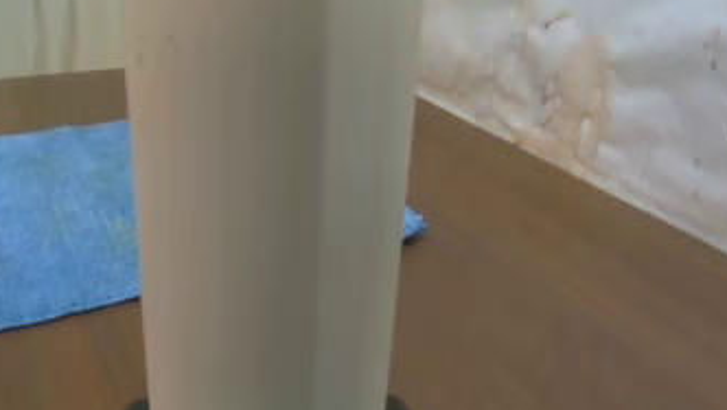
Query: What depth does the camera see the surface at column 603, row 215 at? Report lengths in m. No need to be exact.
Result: I'd say 0.57 m.
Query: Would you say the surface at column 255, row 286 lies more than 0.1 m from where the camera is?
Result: No.
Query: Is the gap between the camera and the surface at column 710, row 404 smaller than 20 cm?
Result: No.
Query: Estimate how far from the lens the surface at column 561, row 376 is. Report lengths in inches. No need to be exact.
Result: 15 in, roughly.
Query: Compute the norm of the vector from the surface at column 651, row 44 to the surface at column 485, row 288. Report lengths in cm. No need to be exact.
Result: approx 24 cm
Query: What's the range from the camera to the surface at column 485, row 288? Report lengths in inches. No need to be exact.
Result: Close to 18 in.
